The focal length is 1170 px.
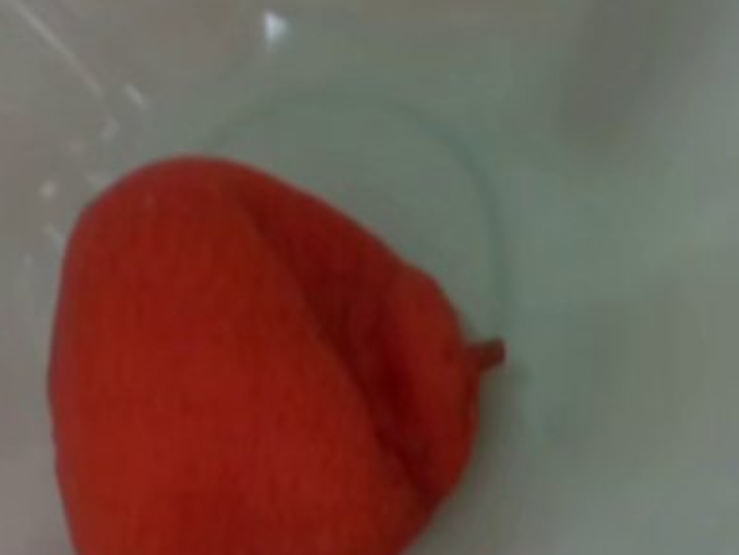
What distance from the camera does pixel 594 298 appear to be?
231 millimetres

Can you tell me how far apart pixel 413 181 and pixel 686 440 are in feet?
0.29

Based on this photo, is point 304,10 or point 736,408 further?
point 304,10

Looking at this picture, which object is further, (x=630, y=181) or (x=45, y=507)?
(x=45, y=507)

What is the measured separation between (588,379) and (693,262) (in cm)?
3.4

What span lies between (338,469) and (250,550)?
19 mm

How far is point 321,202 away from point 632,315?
69 millimetres

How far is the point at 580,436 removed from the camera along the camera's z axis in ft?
0.73

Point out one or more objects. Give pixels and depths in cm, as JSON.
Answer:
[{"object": "fruit plate", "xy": [682, 173], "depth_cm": 20.8}, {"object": "orange", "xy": [248, 392], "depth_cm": 19.0}]

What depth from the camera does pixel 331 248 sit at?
0.754ft

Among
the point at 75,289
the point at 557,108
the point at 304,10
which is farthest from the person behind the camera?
the point at 304,10

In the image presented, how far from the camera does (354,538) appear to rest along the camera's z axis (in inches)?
7.85

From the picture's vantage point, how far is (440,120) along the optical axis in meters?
0.26

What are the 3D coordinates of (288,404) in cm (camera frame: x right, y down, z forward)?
(-1.3, 2.1, 19.2)

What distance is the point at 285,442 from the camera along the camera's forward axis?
0.629 feet

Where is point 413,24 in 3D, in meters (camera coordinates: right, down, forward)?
(0.010, -0.058, 0.266)

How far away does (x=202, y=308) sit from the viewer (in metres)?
0.19

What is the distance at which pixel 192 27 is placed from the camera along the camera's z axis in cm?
27.9
